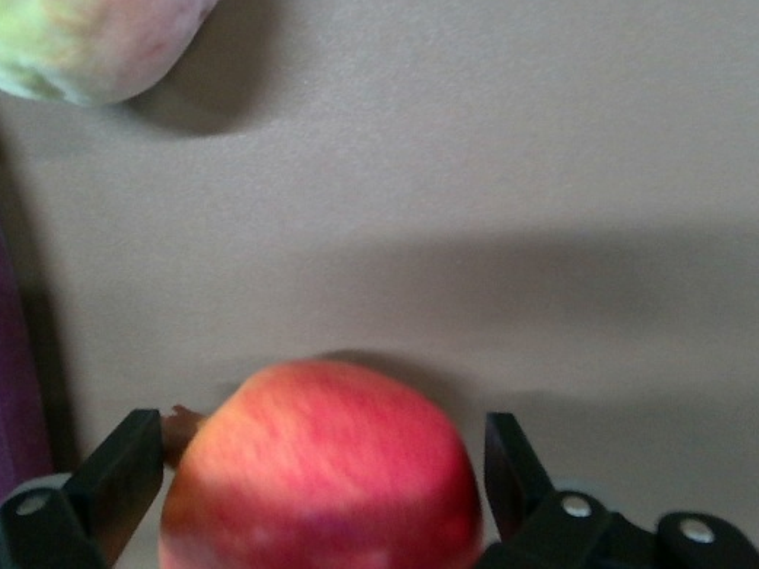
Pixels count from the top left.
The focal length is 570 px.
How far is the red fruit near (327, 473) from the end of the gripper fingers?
4.8 centimetres
